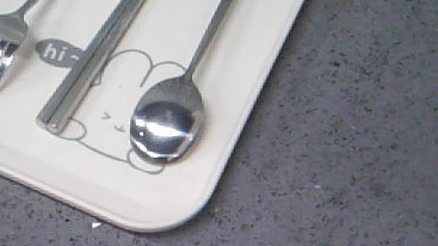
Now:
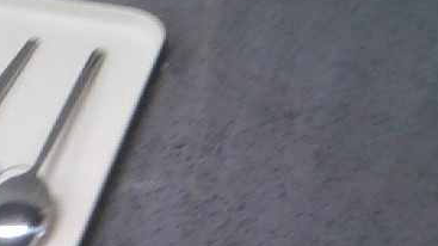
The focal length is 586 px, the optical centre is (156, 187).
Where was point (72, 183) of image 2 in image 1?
[222, 89]
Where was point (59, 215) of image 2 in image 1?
[207, 124]
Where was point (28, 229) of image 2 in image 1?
[177, 134]
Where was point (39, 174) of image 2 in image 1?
[192, 79]
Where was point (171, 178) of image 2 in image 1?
[323, 100]
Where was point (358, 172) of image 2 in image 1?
out of view
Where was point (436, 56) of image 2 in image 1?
out of view
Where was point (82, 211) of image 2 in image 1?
[234, 126]
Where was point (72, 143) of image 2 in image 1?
[226, 44]
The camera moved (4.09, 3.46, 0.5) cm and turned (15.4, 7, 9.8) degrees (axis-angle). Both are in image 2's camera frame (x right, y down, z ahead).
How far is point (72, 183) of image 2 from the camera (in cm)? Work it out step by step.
Match in image 1: (222, 89)
Lens distortion: small
Without the rotation = (222, 89) rotated by (-15.4, -7, -9.8) degrees = (146, 244)
Disparity in x = 146 - 72 = 74 px
Pixels from centre = 146 - 156 = -10 px
Depth = (focal length * move right - pixels from centre * move ahead) / disparity = (586 * 4.09 - (-10) * 0.5) / 74 = (2396.74 - (-5)) / 74 = 2401.74 / 74 = 32.5 cm
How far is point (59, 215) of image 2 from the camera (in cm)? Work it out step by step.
Match in image 1: (207, 124)
Lens distortion: small
Without the rotation = (207, 124) rotated by (-15.4, -7, -9.8) degrees = (137, 280)
Disparity in x = 137 - 59 = 78 px
Pixels from centre = 137 - 156 = -19 px
Depth = (focal length * move right - pixels from centre * move ahead) / disparity = (586 * 4.09 - (-19) * 0.5) / 78 = (2396.74 - (-9.5)) / 78 = 2406.24 / 78 = 30.8 cm
